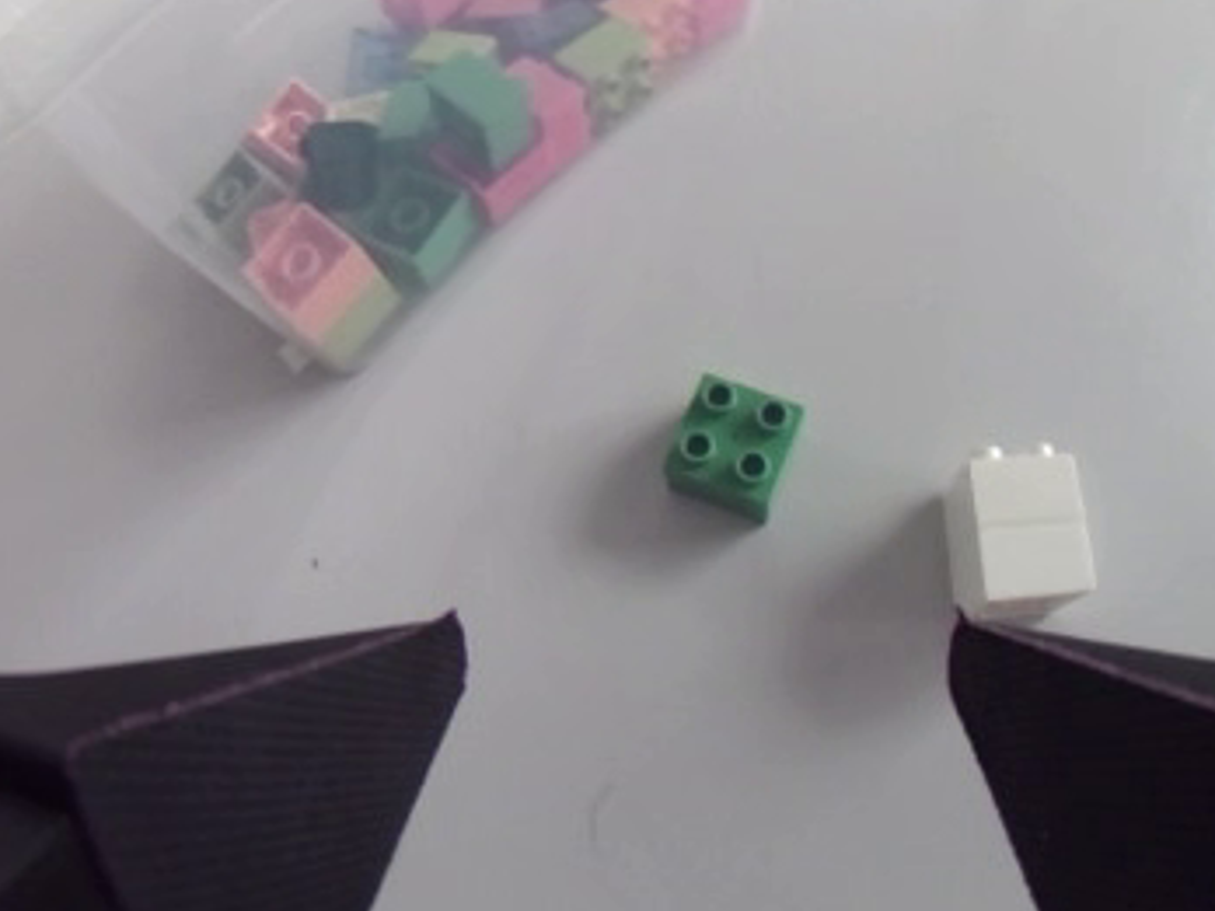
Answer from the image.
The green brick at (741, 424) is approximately 3.1 cm in width.
